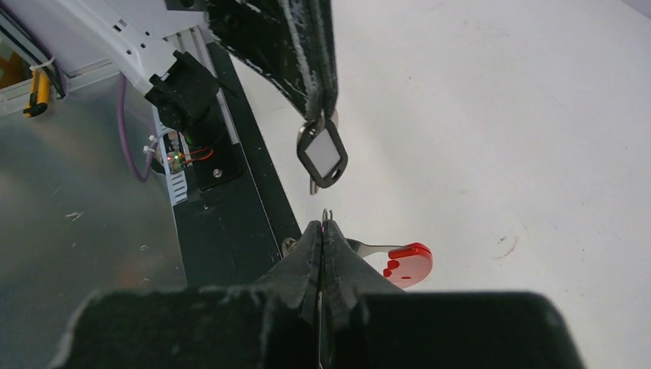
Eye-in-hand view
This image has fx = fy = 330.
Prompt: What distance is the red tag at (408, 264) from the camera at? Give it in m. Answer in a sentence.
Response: The red tag at (408, 264) has a depth from the camera of 0.191 meters.

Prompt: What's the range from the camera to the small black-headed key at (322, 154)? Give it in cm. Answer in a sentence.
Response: Relative to the camera, the small black-headed key at (322, 154) sits at a depth of 14.2 centimeters.

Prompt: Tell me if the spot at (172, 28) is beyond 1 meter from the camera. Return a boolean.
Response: false

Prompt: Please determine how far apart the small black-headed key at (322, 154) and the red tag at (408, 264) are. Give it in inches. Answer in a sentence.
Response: Going straight from the small black-headed key at (322, 154) to the red tag at (408, 264) covers 3.6 inches.

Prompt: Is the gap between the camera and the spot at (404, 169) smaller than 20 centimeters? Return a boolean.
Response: false

